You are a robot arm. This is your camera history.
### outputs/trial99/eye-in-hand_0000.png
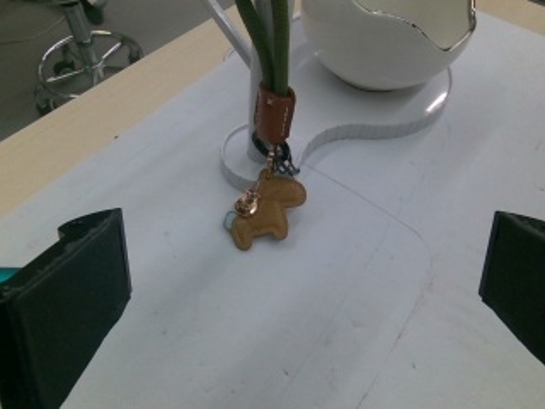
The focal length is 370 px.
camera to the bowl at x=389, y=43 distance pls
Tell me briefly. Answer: It's about 9.8 in away.
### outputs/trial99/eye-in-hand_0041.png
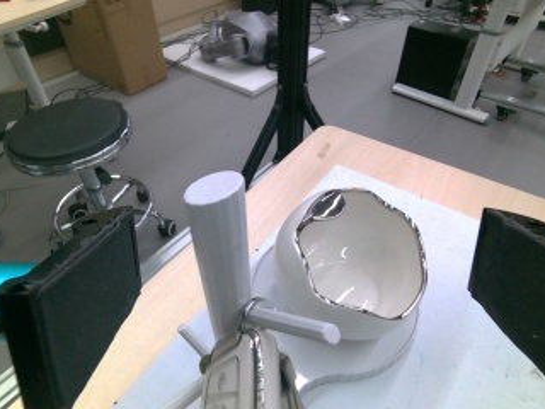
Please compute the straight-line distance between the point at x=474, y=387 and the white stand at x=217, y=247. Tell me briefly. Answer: Around 12.2 in, point to point.
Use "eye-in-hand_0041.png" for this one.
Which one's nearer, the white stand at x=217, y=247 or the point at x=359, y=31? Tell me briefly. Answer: The white stand at x=217, y=247 is nearer the lens.
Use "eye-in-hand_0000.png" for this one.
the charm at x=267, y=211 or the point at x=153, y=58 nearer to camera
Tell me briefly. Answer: That's the charm at x=267, y=211.
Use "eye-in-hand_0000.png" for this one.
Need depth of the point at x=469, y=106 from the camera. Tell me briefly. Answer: I'd estimate 13.1 in.
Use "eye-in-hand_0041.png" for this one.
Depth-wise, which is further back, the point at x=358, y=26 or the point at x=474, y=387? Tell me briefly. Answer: The point at x=358, y=26 is more distant.
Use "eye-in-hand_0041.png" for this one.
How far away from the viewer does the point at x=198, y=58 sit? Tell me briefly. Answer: 89.2 in.
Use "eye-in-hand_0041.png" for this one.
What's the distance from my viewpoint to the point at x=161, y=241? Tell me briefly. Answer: Around 49.6 in.
